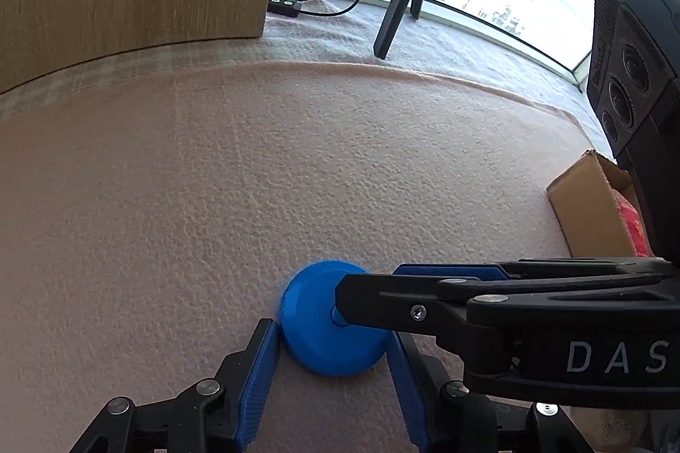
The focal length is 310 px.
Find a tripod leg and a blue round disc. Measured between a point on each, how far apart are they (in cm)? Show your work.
Tripod leg: pixel (396, 11), depth ≈ 23.3 cm
Blue round disc: pixel (315, 331), depth ≈ 11.9 cm
Gap in the image plane ≈ 26.6 cm
Depth gap = 23.3 − 11.9 = 11.4 cm
Distance = √(gap in the image plane² + depth gap²) = √(26.6² + 11.4²) = 28.9 cm
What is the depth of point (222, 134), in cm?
16.5
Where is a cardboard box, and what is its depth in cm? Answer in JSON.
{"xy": [584, 209], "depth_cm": 20.4}
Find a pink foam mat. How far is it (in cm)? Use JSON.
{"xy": [178, 214], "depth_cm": 13.7}
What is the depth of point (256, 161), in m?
0.164
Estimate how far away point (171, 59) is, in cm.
18.5
